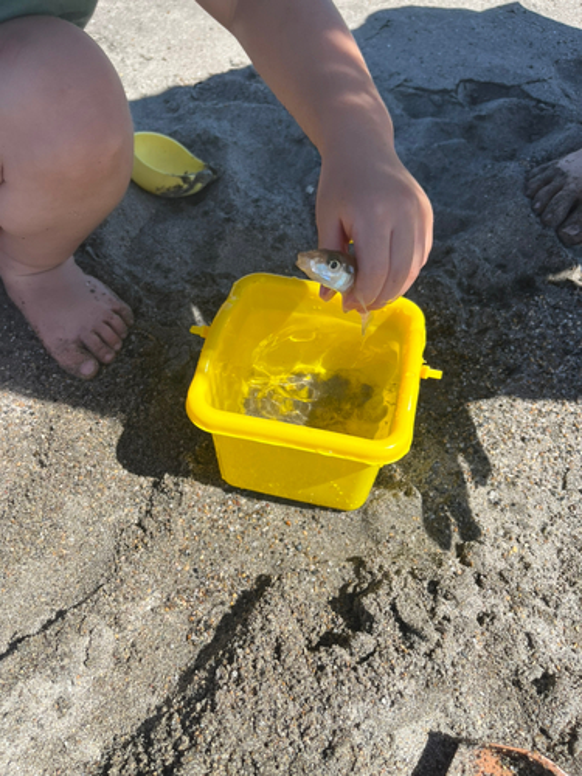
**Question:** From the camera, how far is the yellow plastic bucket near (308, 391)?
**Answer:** 65.2 cm

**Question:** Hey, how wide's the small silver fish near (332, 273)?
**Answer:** 2.3 cm

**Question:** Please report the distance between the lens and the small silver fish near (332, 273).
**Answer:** 49.2 cm

